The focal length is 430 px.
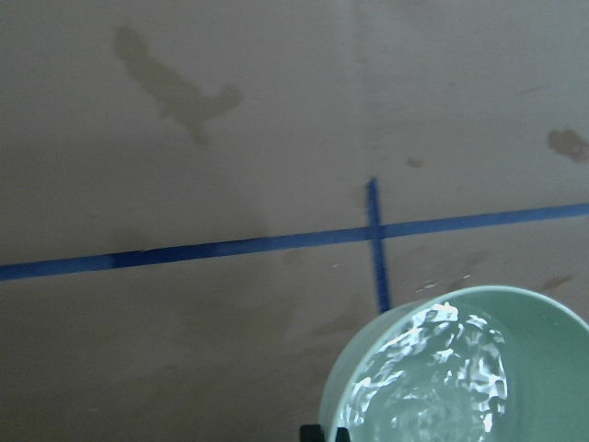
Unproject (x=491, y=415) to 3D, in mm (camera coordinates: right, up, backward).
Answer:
(93, -91, -202)

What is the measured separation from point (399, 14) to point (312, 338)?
251mm

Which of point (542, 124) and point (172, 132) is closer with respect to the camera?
point (172, 132)

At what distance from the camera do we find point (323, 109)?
312mm

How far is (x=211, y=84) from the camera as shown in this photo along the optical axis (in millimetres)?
295

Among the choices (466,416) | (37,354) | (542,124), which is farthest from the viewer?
(542,124)

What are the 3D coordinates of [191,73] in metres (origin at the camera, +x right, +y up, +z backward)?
(-0.070, 0.103, -0.292)

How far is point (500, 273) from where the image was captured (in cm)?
34.1

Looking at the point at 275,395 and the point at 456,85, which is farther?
the point at 456,85

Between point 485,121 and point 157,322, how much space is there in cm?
28.9

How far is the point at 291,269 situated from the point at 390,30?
0.19 metres

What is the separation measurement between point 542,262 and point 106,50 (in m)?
0.36

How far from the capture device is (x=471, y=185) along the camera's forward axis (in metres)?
0.34

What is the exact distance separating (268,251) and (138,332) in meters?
0.10

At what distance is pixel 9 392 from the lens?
10.68 inches

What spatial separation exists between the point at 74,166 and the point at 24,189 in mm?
33

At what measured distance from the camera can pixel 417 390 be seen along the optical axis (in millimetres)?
200

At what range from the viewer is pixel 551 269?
35.1 cm

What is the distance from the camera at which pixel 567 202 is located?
354 millimetres

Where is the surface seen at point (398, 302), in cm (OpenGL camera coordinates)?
(7.9, -6.0, -32.4)

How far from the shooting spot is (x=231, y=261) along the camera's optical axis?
29.9 cm

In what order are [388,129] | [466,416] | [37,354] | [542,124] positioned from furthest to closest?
[542,124] → [388,129] → [37,354] → [466,416]

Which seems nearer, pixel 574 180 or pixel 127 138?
pixel 127 138
